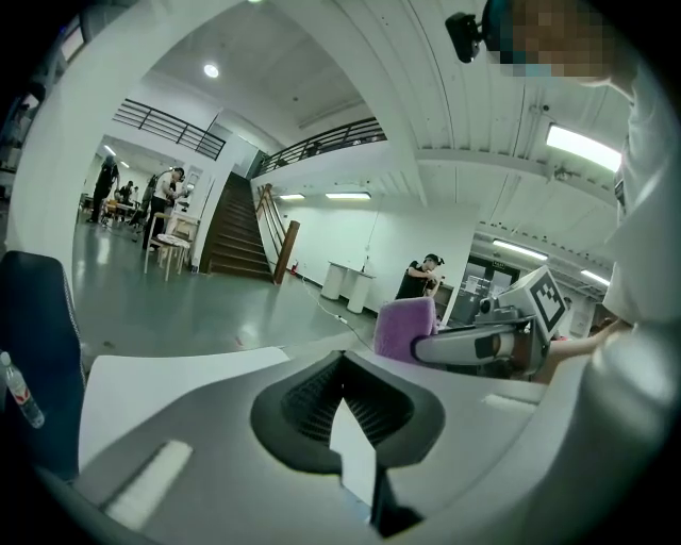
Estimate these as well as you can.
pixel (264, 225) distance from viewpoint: 4.02 m.
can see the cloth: Yes.
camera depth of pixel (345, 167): 2.68 m.
